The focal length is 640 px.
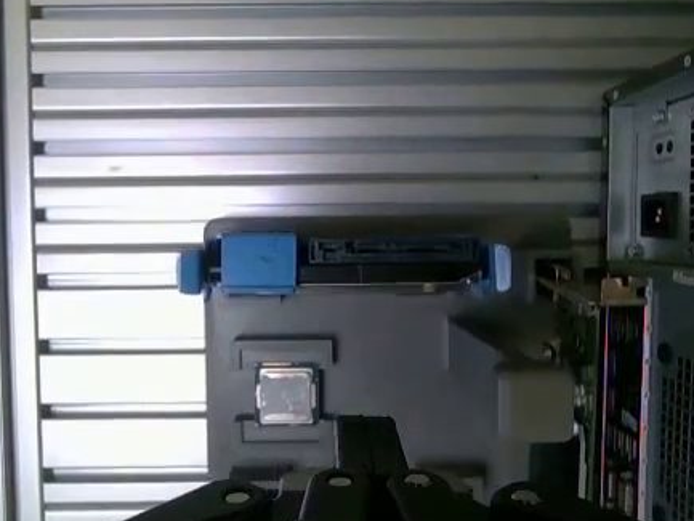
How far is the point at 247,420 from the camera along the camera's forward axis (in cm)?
36.3

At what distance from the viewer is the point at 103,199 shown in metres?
0.369

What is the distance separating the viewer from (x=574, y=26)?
1.242 feet

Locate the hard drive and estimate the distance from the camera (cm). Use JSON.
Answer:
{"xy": [351, 263], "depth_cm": 22.4}

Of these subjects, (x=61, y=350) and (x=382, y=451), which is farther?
(x=61, y=350)

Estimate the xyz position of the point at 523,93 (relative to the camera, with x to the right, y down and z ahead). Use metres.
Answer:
(0.104, -0.099, 0.379)

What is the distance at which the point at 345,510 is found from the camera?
0.104 meters

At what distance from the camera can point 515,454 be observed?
0.377 meters

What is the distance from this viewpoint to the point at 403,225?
0.378m

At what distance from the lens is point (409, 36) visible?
0.374 metres

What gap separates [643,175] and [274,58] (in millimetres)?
220

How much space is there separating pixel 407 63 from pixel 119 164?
18.0 cm

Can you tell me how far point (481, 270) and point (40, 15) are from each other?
0.303 meters

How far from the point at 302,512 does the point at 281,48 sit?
31.5 cm

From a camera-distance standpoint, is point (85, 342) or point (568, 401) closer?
point (568, 401)

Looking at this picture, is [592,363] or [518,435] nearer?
[518,435]

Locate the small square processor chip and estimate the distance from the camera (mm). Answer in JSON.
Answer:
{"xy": [286, 395], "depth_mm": 359}

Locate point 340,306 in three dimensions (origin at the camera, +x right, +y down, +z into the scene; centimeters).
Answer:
(-0.4, 2.7, 36.9)

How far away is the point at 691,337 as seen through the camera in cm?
29.5
